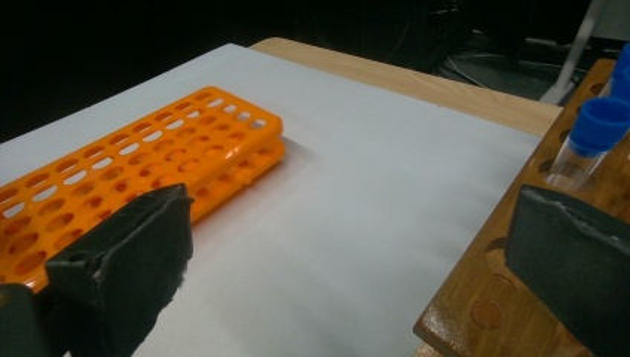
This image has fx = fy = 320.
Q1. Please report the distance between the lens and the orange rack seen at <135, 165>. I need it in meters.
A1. That's 0.256 m.

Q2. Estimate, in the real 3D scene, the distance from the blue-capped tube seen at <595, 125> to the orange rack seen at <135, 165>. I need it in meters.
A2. Estimated: 0.282 m.

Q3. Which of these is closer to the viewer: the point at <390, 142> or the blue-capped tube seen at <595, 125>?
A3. That would be the blue-capped tube seen at <595, 125>.

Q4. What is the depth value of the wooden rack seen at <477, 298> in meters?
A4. That's 0.113 m.

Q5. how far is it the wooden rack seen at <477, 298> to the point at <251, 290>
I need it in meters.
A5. It's about 0.150 m.

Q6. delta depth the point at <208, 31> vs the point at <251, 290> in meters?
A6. By about 0.954 m.

